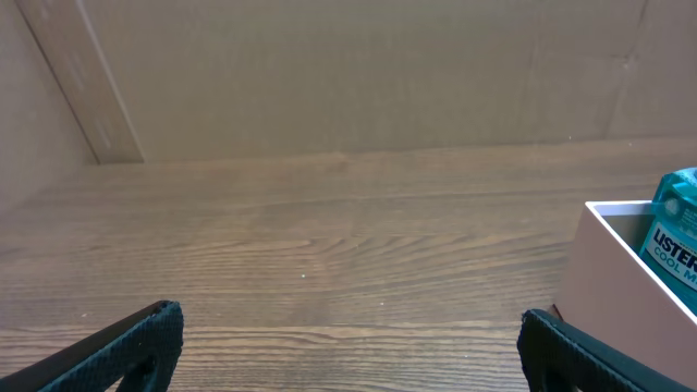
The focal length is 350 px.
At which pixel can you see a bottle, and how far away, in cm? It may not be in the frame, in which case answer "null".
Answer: (679, 235), 21.5 cm
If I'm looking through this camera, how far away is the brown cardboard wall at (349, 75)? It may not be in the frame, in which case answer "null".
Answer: Around 54.4 cm.
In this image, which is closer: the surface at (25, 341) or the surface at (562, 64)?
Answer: The surface at (25, 341) is closer.
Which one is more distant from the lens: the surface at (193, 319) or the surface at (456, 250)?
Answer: My answer is the surface at (456, 250).
